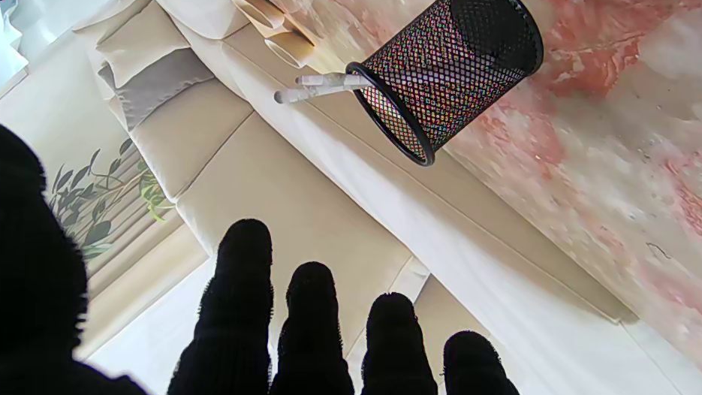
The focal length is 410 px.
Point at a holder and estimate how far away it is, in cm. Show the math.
Pixel: (447, 64)
Edge pixels: (412, 21), (487, 106)
Apparent span = sqrt((487 - 412)^2 + (106 - 21)^2) = 113 px
Actual span ≈ 7.8 cm
Distance = focal length * actual span / apparent span = 410 * 7.8 / 113 = 28.3 cm
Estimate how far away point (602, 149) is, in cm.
28.0
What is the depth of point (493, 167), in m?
0.469
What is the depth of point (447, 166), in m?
0.574
